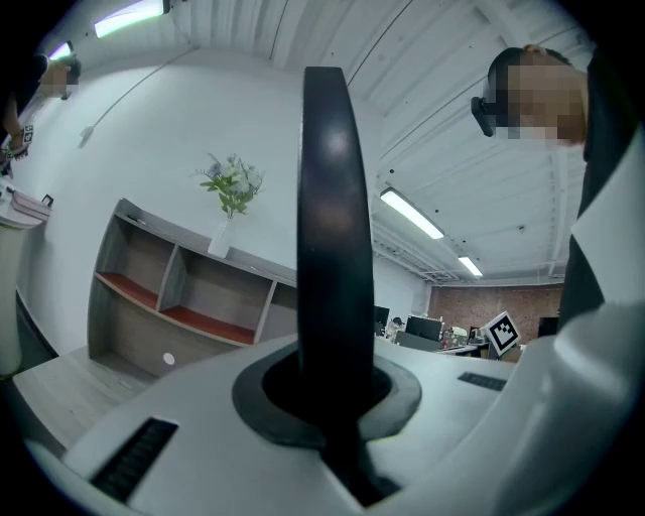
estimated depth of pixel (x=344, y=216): 6.5 cm.
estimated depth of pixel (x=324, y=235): 6.3 cm.
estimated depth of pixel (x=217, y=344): 45.1 cm.
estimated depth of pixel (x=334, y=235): 6.4 cm.
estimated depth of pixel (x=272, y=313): 53.6 cm.
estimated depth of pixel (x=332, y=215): 6.5 cm.
